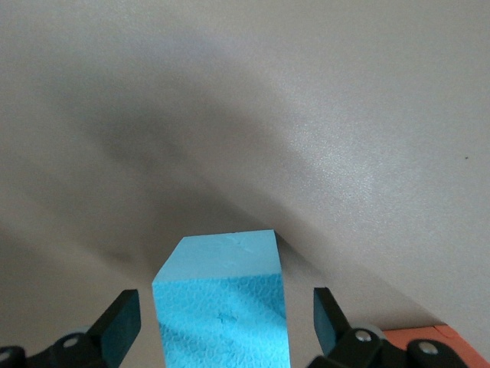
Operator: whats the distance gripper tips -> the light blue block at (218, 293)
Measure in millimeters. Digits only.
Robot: 36
